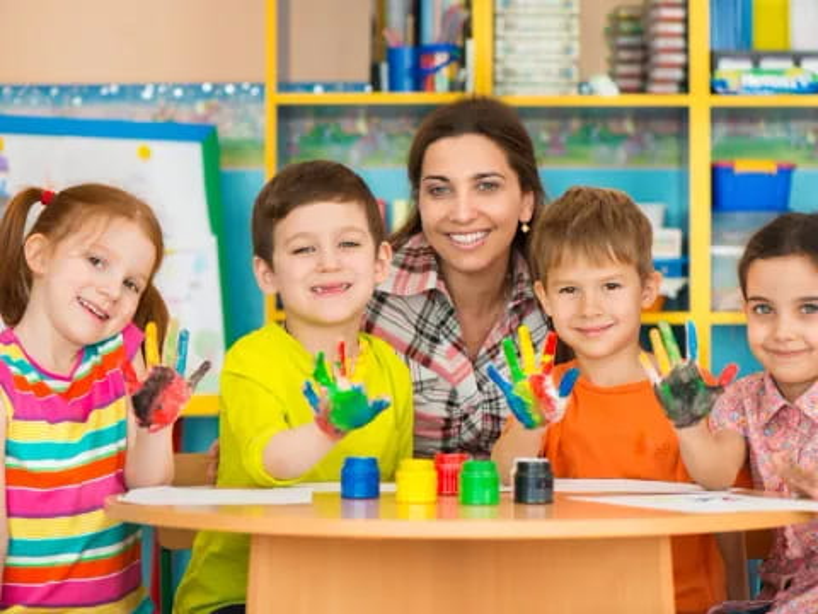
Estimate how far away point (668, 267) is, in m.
3.701
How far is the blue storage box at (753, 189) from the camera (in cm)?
370.7
